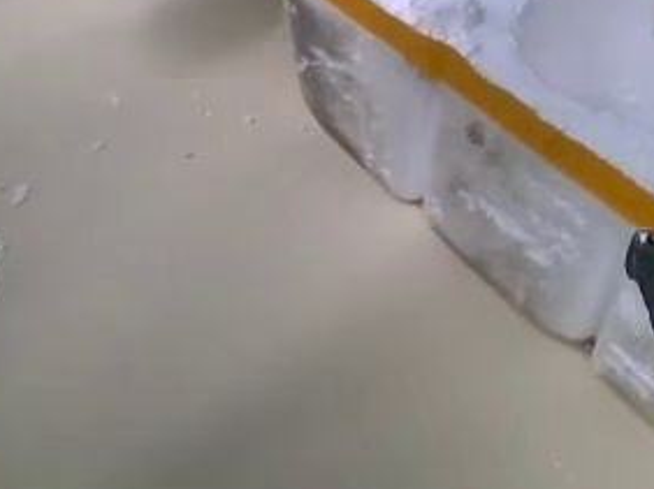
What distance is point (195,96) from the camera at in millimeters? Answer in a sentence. Point (195,96) is at a depth of 413 mm.
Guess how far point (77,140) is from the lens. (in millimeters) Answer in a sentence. From the lens, point (77,140) is about 397 mm away.
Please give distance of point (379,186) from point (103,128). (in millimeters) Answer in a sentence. Measured in 3D, the distance from point (379,186) to point (103,128) is 126 mm.
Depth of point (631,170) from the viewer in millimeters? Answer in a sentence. From the lens, point (631,170) is about 257 mm away.
